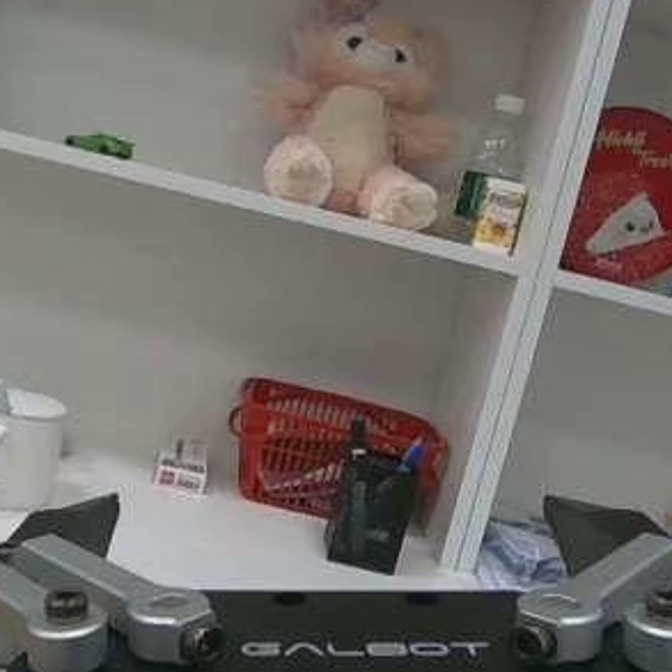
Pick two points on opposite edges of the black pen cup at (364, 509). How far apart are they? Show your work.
Physical size: about 7.5 cm
Edge pixels: (337, 501), (407, 523)
Size in pixels = sqrt((407 - 337)^2 + (523 - 501)^2) = 73 px
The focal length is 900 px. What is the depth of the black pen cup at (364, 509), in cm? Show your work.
Depth = focal length * physical size / size in pixels = 900 * 7.5 / 73 = 92.5 cm
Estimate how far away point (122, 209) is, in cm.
116.9
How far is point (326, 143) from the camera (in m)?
1.03
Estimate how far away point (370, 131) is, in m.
1.04
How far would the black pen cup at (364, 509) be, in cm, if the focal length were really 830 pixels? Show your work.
Depth = focal length * physical size / size in pixels = 830 * 7.5 / 73 = 85.3 cm
